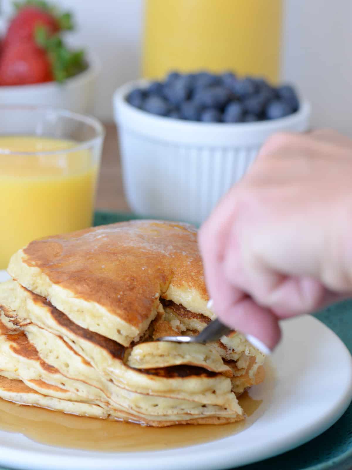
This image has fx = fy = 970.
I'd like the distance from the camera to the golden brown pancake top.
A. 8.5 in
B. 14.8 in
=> B. 14.8 in
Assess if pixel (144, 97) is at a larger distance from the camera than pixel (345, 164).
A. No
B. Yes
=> B. Yes
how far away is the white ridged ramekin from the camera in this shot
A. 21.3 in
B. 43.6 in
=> A. 21.3 in
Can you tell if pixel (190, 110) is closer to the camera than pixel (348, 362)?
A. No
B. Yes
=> A. No
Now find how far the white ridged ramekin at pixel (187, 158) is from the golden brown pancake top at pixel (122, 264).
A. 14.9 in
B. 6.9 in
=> B. 6.9 in
